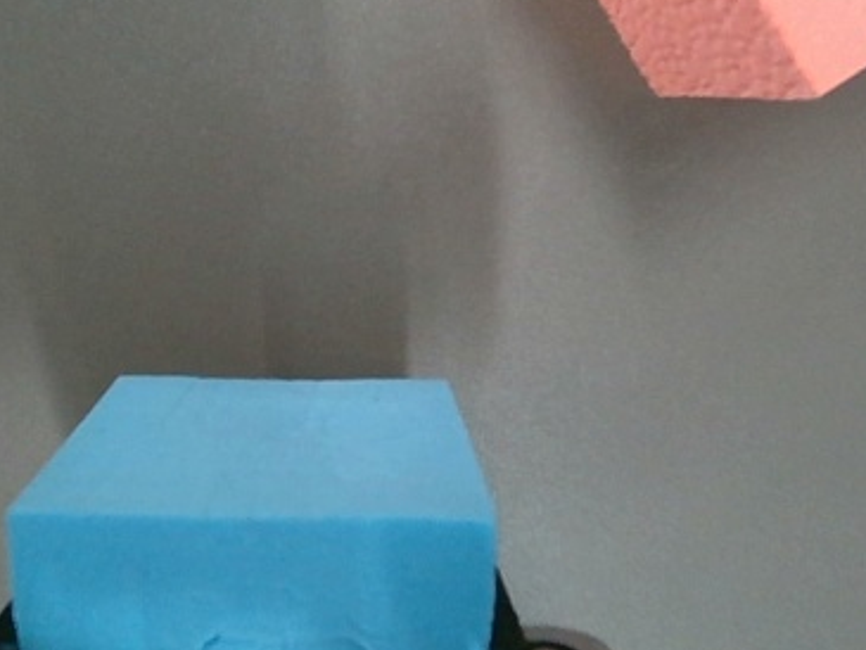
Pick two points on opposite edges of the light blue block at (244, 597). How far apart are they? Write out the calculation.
Real span ≈ 5.7 cm
Endpoints: (15, 597), (492, 597)
Apparent span = 492 - 15 = 477 px
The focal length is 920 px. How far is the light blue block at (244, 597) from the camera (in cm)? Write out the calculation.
Depth = focal length · real span / apparent span = 920 · 5.7 / 477 = 11.0 cm
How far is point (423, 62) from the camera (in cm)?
18.2
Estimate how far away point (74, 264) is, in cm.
18.6
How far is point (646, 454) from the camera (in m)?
0.198
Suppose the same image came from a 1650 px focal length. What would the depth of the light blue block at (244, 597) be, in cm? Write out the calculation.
Depth = focal length · real span / apparent span = 1650 · 5.7 / 477 = 19.7 cm
